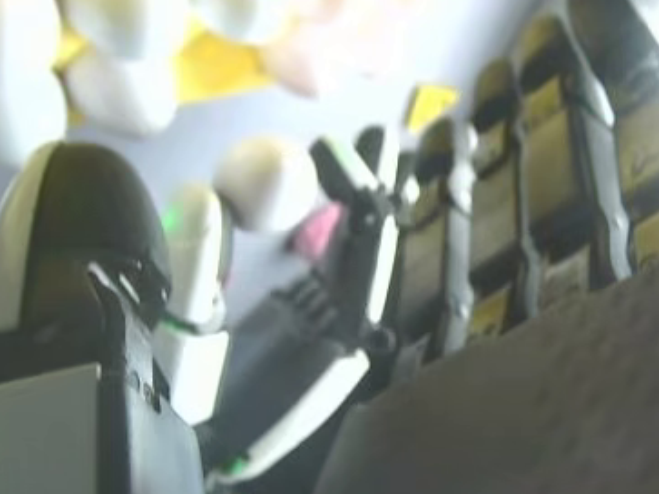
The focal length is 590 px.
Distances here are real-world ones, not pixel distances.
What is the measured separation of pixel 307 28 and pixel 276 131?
11.1cm

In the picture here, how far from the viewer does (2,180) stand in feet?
0.891

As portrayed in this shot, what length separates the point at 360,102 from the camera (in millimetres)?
364

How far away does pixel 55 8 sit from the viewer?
18.2 centimetres

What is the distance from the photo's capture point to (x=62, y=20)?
7.68 inches

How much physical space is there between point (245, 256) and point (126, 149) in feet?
0.592

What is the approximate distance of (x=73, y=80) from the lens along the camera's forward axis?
0.213 metres

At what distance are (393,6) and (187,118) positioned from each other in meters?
0.113

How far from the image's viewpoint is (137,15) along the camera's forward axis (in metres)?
0.185

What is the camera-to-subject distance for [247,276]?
1.612ft

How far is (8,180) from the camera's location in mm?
272

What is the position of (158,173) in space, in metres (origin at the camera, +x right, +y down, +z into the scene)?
(-0.084, -0.038, 0.319)

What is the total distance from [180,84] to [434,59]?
0.603 feet

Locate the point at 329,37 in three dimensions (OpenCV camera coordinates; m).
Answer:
(0.000, -0.086, 0.243)

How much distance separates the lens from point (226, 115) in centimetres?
30.9

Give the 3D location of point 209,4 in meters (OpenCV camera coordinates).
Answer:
(-0.039, -0.080, 0.202)
